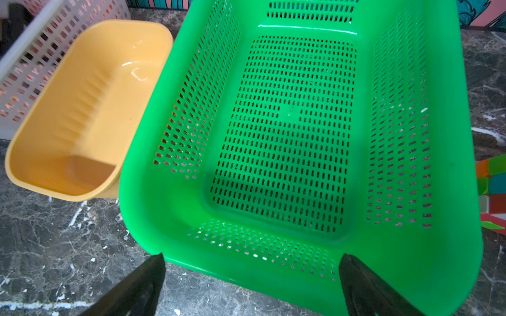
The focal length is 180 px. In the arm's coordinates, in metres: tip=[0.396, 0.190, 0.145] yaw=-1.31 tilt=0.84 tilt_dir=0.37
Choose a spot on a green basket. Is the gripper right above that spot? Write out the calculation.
Green basket: at (299, 157)
Going straight down, the gripper lands at: (257, 256)
Error right in the image ≈ 0.050 m
Error up in the image ≈ 0.106 m
Image right, in the arm's axes = (cos(yaw), sin(yaw)) = (cos(-1.31), sin(-1.31)) = (0.258, -0.966)
Image up, in the arm's axes = (-sin(yaw), cos(yaw)) = (0.966, 0.258)
Move = error right × image right + error up × image up = 0.050 × (0.258, -0.966) + 0.106 × (0.966, 0.258) = (0.115, -0.021) m
Target = tip + move = (0.396, 0.190) + (0.115, -0.021) = (0.511, 0.169) m
Length of the move = √(0.115² + (-0.021)²) = 0.117 m
Lined up (within 0.02 m)? 0.117 ≥ 0.02, so no
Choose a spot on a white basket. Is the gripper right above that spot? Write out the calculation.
White basket: at (51, 38)
Going straight down, the gripper lands at: (257, 256)
Error right in the image ≈ -0.278 m
Error up in the image ≈ 0.241 m
Image right, in the arm's axes = (cos(yaw), sin(yaw)) = (cos(-1.31), sin(-1.31)) = (0.258, -0.966)
Image up, in the arm's axes = (-sin(yaw), cos(yaw)) = (0.966, 0.258)
Move = error right × image right + error up × image up = -0.278 × (0.258, -0.966) + 0.241 × (0.966, 0.258) = (0.161, 0.331) m
Target = tip + move = (0.396, 0.190) + (0.161, 0.331) = (0.557, 0.521) m
Length of the move = √(0.161² + 0.331²) = 0.368 m
Lined up (within 0.02 m)? 0.368 ≥ 0.02, so no
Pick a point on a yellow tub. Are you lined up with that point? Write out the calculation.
Yellow tub: at (71, 142)
Going straight down, the gripper lands at: (257, 256)
Error right in the image ≈ -0.289 m
Error up in the image ≈ 0.134 m
Image right, in the arm's axes = (cos(yaw), sin(yaw)) = (cos(-1.31), sin(-1.31)) = (0.258, -0.966)
Image up, in the arm's axes = (-sin(yaw), cos(yaw)) = (0.966, 0.258)
Move = error right × image right + error up × image up = -0.289 × (0.258, -0.966) + 0.134 × (0.966, 0.258) = (0.055, 0.314) m
Target = tip + move = (0.396, 0.190) + (0.055, 0.314) = (0.451, 0.504) m
Length of the move = √(0.055² + 0.314²) = 0.319 m
Lined up (within 0.02 m)? 0.319 ≥ 0.02, so no
